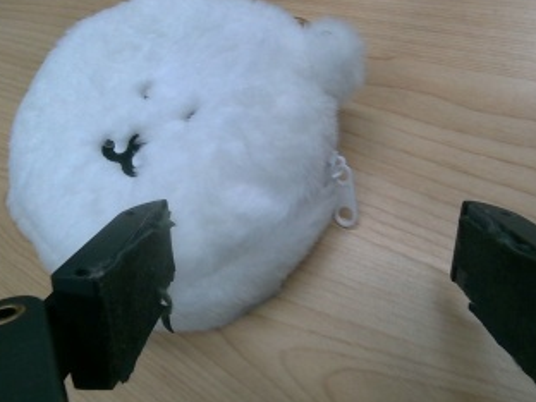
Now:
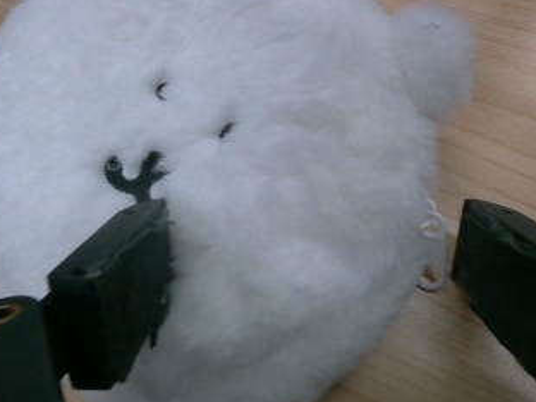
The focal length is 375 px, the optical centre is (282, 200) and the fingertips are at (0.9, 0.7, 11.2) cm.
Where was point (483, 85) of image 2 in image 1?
[398, 75]
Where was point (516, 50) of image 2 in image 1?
[425, 47]
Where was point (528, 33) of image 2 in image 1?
[435, 33]
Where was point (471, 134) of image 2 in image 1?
[386, 112]
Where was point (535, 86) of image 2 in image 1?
[437, 72]
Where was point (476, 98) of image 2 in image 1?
[392, 85]
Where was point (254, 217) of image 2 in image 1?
[209, 170]
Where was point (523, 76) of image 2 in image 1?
[428, 65]
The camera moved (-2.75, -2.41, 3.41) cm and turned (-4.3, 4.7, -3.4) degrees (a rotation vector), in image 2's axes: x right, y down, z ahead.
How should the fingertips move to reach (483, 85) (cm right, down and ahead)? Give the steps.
Match in image 1: (398, 75)
Lens distortion: small
With the camera's turn undone = (398, 75) rotated by (4.3, -4.7, 3.4) degrees = (376, 52)
Shift in x = 376 - 483 = -107 px
Pixels from centre = 376 - 282 = 94 px
Depth = (focal length * move right - pixels from centre * move ahead) / shift = (375 * (-2.75) - 94 * 3.41) / (-107) = (-1031.25 - 320.54) / (-107) = -1351.79 / (-107) = 12.6 cm
Right of the camera = (x - centre x) * depth / focal length = (483 - 282) * 12.6 / 375 = 6.8 cm
Down from the camera = (y - centre y) * depth / focal length = (85 - 200) * 12.6 / 375 = -3.9 cm
Offset = (right, down, depth) - fingertips = (6.8, -3.9, 12.6) - (0.9, 0.7, 11.2) = (5.9, -4.6, 1.4) cm
Would the fingertips close on that exact spot? no
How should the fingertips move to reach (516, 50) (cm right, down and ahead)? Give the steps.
Match in image 1: (425, 47)
Lens distortion: small
With the camera's turn undone = (425, 47) rotated by (4.3, -4.7, 3.4) degrees = (404, 26)
Shift in x = 404 - 516 = -112 px
Pixels from centre = 404 - 282 = 122 px
Depth = (focal length * move right - pixels from centre * move ahead) / shift = (375 * (-2.75) - 122 * 3.41) / (-112) = (-1031.25 - 416.02) / (-112) = -1447.27 / (-112) = 12.9 cm
Right of the camera = (x - centre x) * depth / focal length = (516 - 282) * 12.9 / 375 = 8.0 cm
Down from the camera = (y - centre y) * depth / focal length = (50 - 200) * 12.9 / 375 = -5.2 cm
Offset = (right, down, depth) - fingertips = (8.0, -5.2, 12.9) - (0.9, 0.7, 11.2) = (7.1, -5.9, 1.7) cm
Would the fingertips close on that exact spot? no
